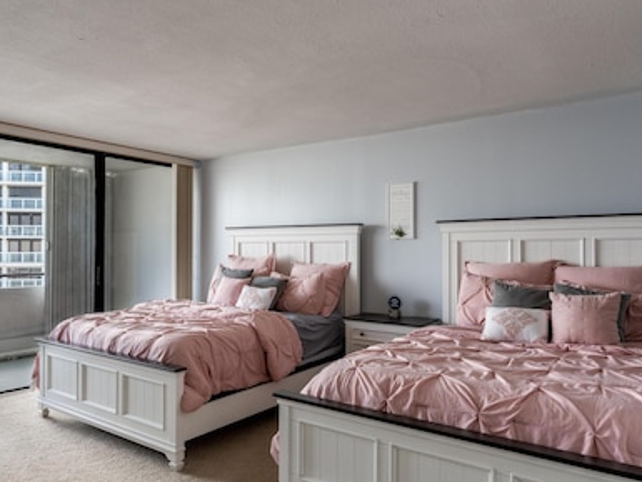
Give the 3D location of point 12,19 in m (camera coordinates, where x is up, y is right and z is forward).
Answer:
(1.03, -1.44, 2.39)

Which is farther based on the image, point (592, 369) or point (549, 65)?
point (549, 65)

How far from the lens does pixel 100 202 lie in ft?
16.7

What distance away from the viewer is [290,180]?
530 centimetres

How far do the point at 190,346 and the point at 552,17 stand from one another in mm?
2569

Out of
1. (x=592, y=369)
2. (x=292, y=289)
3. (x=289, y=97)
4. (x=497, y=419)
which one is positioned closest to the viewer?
(x=497, y=419)

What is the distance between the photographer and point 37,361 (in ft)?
12.5

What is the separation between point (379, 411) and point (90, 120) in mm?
3424

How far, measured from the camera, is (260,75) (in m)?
3.21

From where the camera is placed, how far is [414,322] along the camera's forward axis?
4.19 metres

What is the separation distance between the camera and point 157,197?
5801 millimetres

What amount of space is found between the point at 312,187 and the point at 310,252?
66 cm

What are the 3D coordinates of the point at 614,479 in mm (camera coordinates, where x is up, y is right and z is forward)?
(-772, 942, 1690)

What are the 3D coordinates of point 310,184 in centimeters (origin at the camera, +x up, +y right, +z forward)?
(56, -11, 517)

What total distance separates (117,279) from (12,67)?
112 inches

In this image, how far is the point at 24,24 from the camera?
244cm

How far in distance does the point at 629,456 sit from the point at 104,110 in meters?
3.87

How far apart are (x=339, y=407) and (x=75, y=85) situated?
265 cm

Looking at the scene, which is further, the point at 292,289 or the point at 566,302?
the point at 292,289

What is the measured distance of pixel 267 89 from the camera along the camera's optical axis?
3.47 m

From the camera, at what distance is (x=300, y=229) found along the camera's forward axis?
16.6 feet

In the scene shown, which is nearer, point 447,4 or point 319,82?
point 447,4

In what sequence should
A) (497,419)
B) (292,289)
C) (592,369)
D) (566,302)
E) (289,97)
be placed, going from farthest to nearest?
1. (292,289)
2. (289,97)
3. (566,302)
4. (592,369)
5. (497,419)
